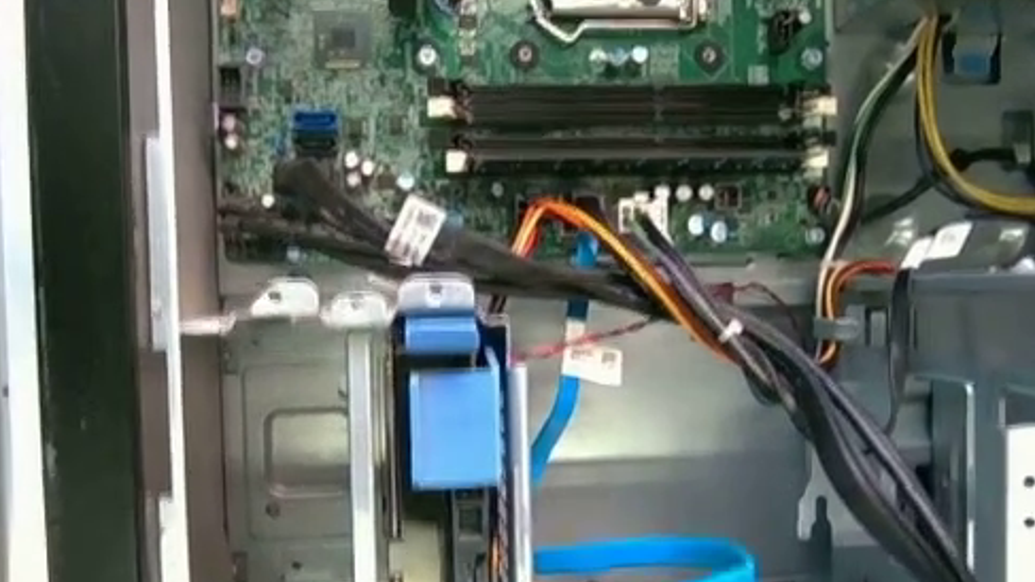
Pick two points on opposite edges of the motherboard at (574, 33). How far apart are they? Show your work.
Actual span ≈ 24.3 cm
Edge pixels: (217, 33), (825, 33)
Span in the image = 825 - 217 = 608 px
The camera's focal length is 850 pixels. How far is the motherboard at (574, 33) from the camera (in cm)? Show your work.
Distance from the camera = focal length * actual span / span in the image = 850 * 24.3 / 608 = 34.0 cm
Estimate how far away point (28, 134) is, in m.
0.17
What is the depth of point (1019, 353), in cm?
24.0
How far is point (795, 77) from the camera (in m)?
0.34
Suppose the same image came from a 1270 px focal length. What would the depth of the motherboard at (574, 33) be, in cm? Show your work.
Distance from the camera = focal length * actual span / span in the image = 1270 * 24.3 / 608 = 50.8 cm
